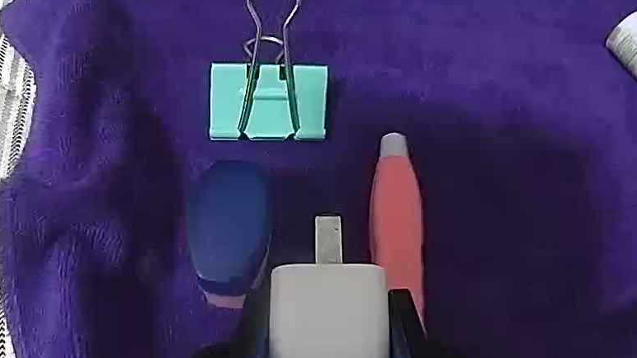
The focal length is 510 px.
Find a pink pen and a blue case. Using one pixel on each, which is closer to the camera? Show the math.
Pink pen: at (400, 218), depth ~ 16.0 cm
Blue case: at (229, 234), depth ~ 12.5 cm
Compare the depths: 12.5 < 16.0
Closer to the camera: blue case
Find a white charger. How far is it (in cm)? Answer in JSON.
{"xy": [327, 332], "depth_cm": 10.0}
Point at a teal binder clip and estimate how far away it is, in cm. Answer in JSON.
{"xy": [269, 101], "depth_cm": 17.5}
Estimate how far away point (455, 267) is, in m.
0.17
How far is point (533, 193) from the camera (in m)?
0.19
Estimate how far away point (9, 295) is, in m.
0.11
